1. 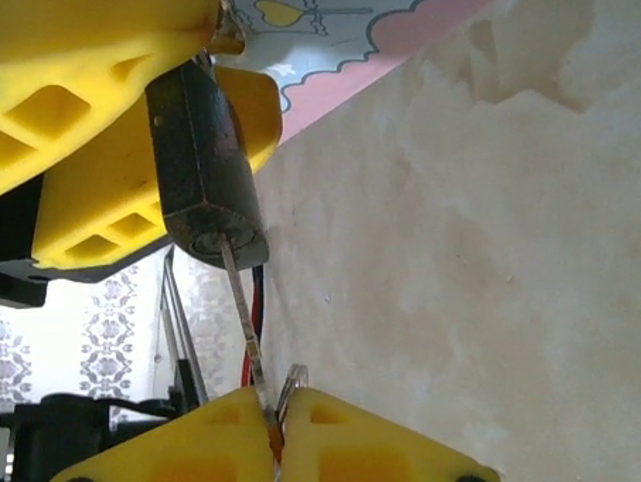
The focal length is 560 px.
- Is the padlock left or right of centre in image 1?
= left
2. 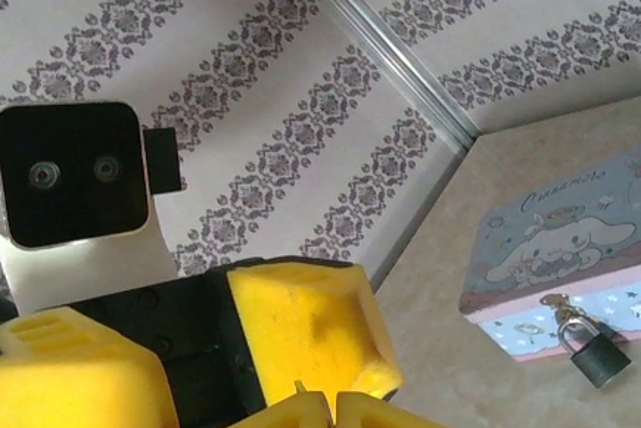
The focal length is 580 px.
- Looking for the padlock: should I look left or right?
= right
